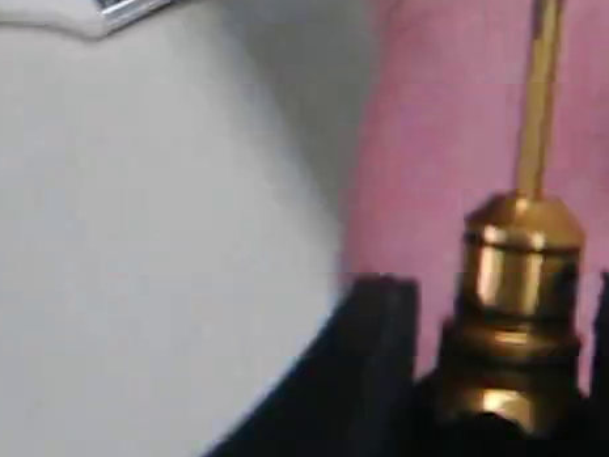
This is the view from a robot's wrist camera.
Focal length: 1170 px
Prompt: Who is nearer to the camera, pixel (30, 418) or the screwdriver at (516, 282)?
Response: The screwdriver at (516, 282).

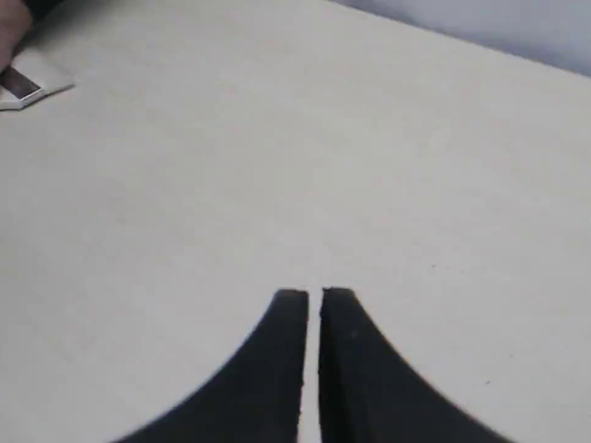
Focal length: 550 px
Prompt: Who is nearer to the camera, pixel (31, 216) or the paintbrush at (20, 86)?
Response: Pixel (31, 216).

